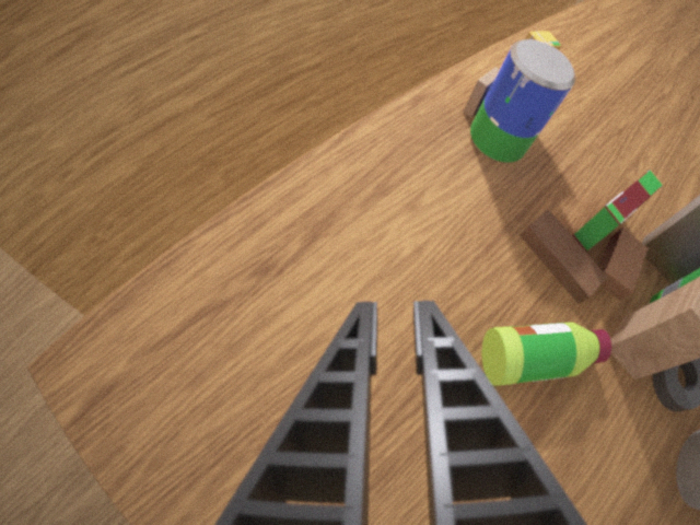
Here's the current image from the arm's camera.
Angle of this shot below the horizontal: 66°
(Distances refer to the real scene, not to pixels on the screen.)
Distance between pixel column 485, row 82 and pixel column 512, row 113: 6.5cm
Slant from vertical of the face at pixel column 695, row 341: 0°
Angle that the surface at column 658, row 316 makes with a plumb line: 0°
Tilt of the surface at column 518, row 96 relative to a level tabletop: 90°
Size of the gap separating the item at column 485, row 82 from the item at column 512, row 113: 0.6cm
